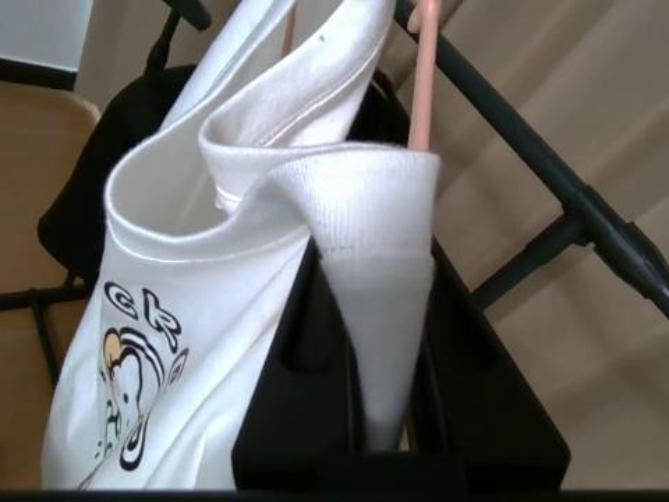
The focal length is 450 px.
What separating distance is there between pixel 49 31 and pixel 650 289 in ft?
6.172

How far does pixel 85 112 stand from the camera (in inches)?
67.15

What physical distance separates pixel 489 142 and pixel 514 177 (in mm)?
62

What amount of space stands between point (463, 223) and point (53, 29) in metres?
1.618

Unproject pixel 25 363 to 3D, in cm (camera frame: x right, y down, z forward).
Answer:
(-81.2, 29.5, 116.0)

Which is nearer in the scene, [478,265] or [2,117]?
[478,265]

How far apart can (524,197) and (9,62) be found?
1794 millimetres

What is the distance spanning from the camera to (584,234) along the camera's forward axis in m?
0.374

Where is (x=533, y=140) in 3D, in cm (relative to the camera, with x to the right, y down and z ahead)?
(16.8, -9.4, 37.6)

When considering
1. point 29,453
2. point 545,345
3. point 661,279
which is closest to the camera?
point 661,279

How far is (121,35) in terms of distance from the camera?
1.333m

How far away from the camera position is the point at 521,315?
64.6cm

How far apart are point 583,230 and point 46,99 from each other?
1.973 m

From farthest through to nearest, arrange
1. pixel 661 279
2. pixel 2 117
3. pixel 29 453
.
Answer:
1. pixel 2 117
2. pixel 29 453
3. pixel 661 279

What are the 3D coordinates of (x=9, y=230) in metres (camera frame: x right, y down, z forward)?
(-0.998, -0.062, 1.353)

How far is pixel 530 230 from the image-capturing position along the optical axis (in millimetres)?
620

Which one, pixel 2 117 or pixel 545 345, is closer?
pixel 545 345

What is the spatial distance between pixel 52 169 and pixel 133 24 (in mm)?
625

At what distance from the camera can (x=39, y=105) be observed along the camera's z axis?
168.6 cm

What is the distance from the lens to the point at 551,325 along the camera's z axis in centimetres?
62.0

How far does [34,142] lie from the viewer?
62.04 inches

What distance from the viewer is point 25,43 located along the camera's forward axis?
1.530 metres

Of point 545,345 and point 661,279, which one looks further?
point 545,345
